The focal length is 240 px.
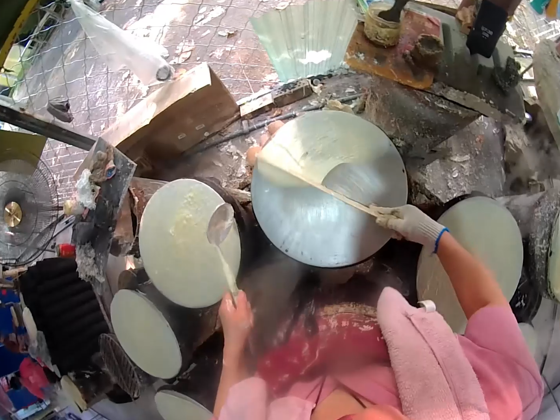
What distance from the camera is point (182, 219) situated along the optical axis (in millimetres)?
671

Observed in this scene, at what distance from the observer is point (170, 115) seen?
1.402m

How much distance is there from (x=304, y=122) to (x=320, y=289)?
3.168 ft

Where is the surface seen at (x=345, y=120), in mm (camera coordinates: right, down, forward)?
(163, -228, 566)

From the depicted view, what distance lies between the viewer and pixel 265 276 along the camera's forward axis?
139.4 cm

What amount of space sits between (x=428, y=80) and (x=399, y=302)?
1.546 ft

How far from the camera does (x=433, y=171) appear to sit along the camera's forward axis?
121.6 cm

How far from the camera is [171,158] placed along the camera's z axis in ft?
5.130

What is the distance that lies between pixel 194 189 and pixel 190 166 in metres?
1.000

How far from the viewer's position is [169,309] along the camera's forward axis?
0.714 m

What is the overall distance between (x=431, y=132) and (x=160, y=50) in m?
1.164

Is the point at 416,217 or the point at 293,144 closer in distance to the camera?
the point at 416,217

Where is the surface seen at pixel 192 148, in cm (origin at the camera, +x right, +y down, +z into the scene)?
(-59.5, -42.0, 154.4)

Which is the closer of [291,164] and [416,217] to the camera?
[416,217]

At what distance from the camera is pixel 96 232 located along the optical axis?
0.793 metres

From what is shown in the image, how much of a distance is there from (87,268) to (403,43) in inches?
51.74

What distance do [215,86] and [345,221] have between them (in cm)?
122.2

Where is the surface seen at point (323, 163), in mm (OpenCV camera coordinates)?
(104, -112, 566)

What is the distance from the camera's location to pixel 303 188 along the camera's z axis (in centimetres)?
57.9

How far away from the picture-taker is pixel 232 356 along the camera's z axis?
40.6 cm

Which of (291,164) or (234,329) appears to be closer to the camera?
(234,329)
